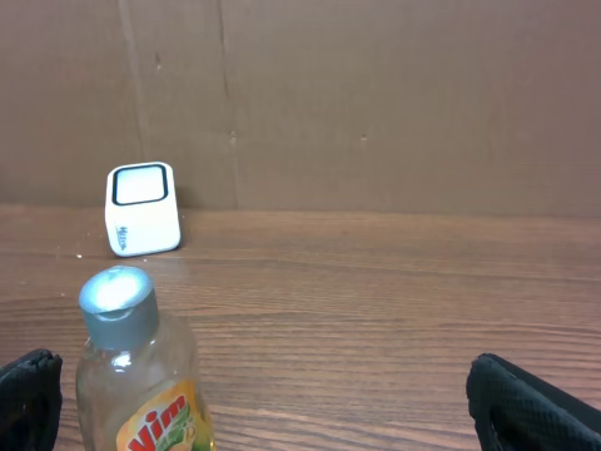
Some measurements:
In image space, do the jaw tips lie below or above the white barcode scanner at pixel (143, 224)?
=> below
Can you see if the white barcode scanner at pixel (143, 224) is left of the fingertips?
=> yes
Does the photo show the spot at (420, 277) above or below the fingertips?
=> above
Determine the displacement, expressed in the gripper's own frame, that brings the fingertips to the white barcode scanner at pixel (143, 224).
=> left 6.6 in; down 5.6 in; forward 15.4 in
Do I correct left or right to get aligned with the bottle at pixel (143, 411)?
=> left
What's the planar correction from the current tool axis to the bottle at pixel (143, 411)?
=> left 2.3 in; down 3.1 in
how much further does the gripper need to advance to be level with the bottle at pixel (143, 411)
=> 2.2 in
